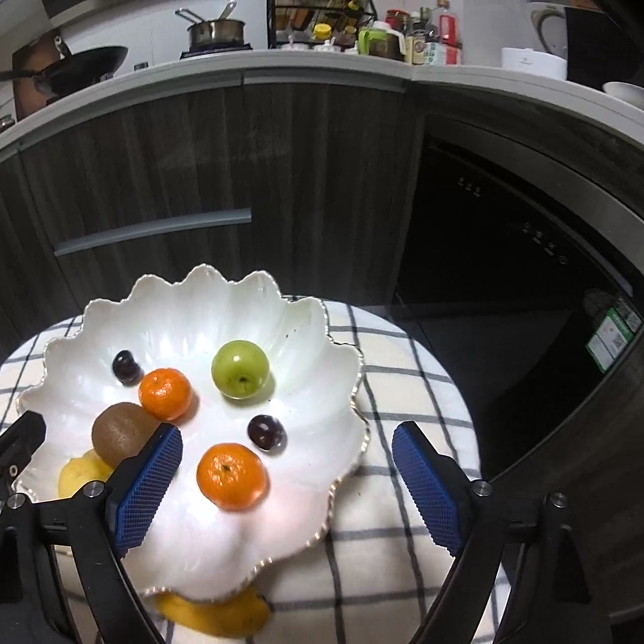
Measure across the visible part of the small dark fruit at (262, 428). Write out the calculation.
Real span ≈ 2.9 cm
Edge pixels: (252, 418), (280, 445)
Span in pixels = √((280 - 252)² + (445 - 418)²) = 39 px
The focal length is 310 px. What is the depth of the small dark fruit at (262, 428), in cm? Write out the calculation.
Distance = focal length × real span / span in pixels = 310 × 2.9 / 39 = 23.1 cm
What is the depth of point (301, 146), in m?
0.580
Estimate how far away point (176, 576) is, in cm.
13.6
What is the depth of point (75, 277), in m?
0.741
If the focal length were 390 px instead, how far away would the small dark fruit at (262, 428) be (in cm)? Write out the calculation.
Distance = focal length × real span / span in pixels = 390 × 2.9 / 39 = 29.0 cm
